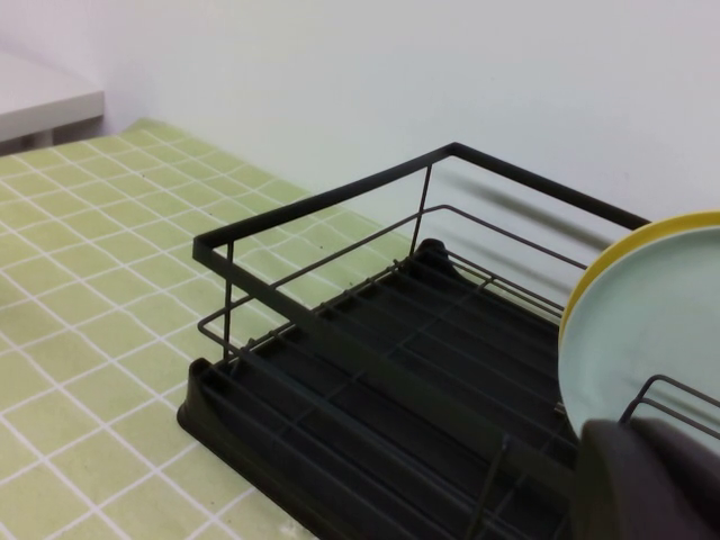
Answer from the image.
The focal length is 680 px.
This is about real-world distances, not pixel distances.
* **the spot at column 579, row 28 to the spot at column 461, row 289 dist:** 23.6 cm.
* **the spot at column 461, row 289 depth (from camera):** 62.6 cm.
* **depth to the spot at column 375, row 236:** 61.9 cm.
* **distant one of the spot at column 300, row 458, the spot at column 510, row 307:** The spot at column 510, row 307.
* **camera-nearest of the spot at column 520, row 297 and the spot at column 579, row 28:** The spot at column 579, row 28.
